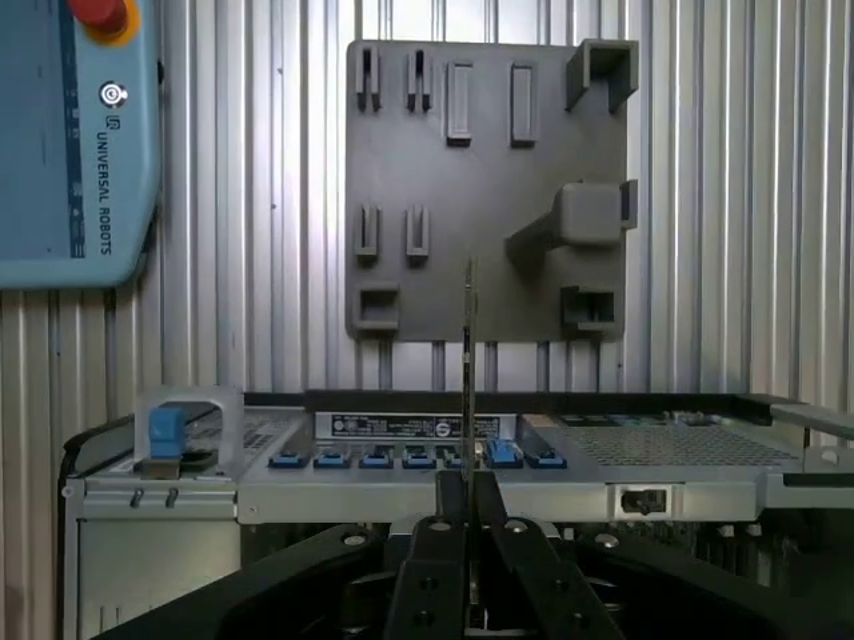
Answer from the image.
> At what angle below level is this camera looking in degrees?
about 87 deg
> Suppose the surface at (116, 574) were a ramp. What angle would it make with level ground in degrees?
about 1 deg
